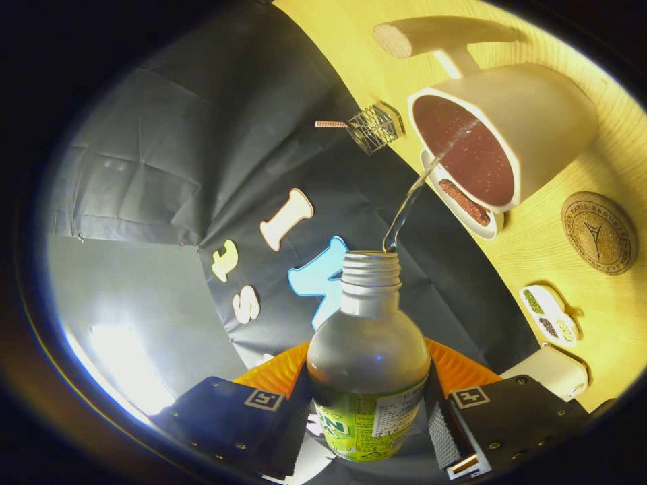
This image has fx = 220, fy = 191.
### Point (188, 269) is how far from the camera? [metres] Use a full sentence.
The camera sees point (188, 269) at a depth of 1.30m.

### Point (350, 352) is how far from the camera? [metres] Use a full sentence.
The camera sees point (350, 352) at a depth of 0.08m.

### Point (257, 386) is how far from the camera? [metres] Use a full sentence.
The camera sees point (257, 386) at a depth of 0.08m.

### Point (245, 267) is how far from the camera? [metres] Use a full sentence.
The camera sees point (245, 267) at a depth of 1.02m.

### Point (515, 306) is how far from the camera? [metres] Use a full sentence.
The camera sees point (515, 306) at a depth of 0.40m.

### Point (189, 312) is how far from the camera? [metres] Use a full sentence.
The camera sees point (189, 312) at a depth of 1.22m.

